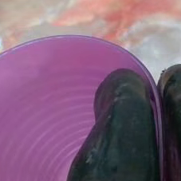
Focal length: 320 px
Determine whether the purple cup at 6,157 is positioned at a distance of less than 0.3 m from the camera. yes
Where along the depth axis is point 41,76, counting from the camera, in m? 0.127
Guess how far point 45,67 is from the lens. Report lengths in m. 0.123
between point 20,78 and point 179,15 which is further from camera point 179,15
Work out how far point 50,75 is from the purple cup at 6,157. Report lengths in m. 0.036
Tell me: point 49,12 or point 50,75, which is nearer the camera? point 50,75
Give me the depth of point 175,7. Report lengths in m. 0.306
